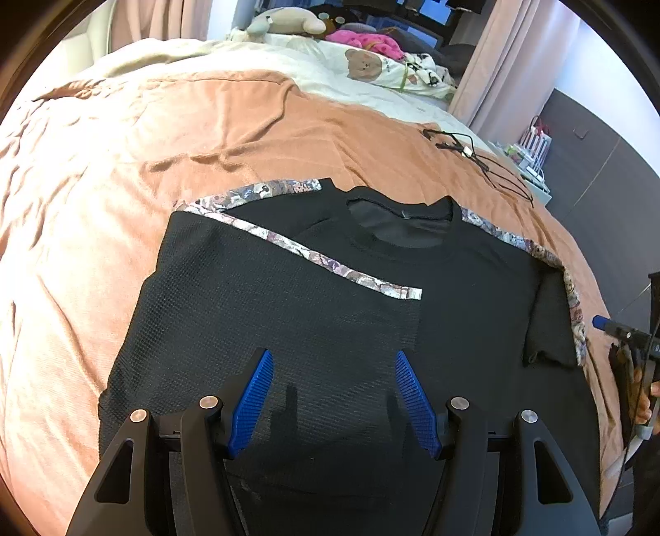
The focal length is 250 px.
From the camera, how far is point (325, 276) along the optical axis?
0.688 ft

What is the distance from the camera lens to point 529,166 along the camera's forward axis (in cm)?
101.0

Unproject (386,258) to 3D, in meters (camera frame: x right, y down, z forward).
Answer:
(0.054, -0.026, 0.242)

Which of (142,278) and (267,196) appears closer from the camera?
(142,278)

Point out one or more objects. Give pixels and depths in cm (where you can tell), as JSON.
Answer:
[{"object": "black shirt", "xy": [355, 313], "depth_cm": 19.6}, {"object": "black cable", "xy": [470, 153]}]

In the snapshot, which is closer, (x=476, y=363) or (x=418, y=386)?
(x=418, y=386)

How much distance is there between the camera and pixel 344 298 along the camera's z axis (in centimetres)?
20.3

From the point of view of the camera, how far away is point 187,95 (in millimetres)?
338

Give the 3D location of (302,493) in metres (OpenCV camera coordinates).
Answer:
(-0.017, 0.124, 0.112)

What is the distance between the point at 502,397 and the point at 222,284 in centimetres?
26.3

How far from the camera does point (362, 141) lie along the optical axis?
0.380 metres

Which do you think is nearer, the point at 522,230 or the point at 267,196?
the point at 267,196

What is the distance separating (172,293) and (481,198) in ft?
1.544

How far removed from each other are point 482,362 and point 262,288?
0.205 metres

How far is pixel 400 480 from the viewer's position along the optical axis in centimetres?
12.7

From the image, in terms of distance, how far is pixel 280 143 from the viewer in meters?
0.309

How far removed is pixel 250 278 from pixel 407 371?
0.443 ft

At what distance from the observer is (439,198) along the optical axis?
33.3 cm
